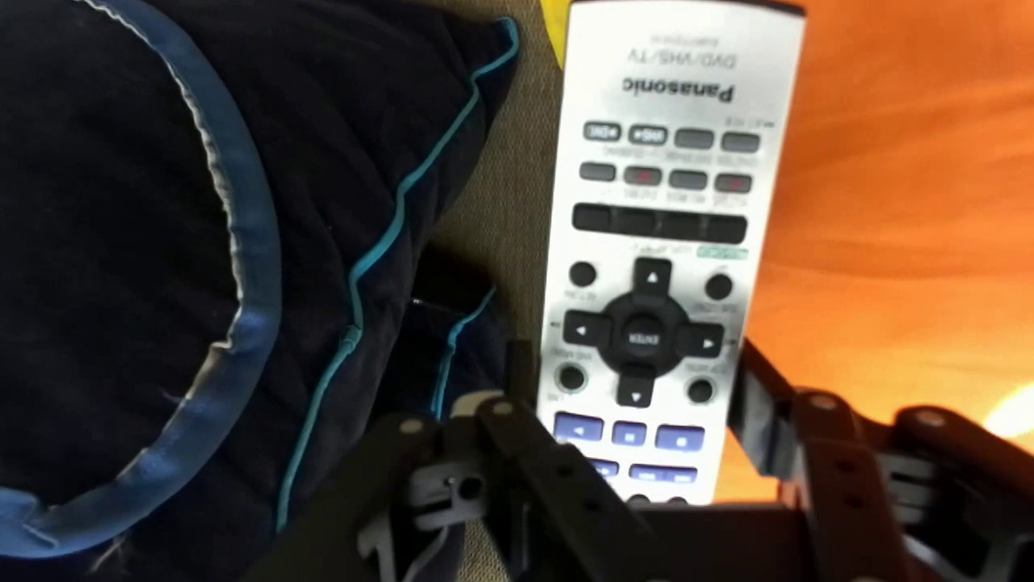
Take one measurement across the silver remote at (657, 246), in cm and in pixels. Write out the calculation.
True size ≈ 4.6 cm
Opposite edges: (549, 237), (760, 255)
Size in pixels = √((760 − 549)² + (255 − 237)²) = 212 px
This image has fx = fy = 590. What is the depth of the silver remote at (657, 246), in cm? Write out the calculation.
Distance = focal length × true size / size in pixels = 590 × 4.6 / 212 = 12.8 cm
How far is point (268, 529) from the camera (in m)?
0.193
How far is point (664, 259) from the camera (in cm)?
13.0
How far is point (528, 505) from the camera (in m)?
0.095
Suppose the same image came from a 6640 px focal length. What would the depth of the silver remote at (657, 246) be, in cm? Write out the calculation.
Distance = focal length × true size / size in pixels = 6640 × 4.6 / 212 = 144.1 cm
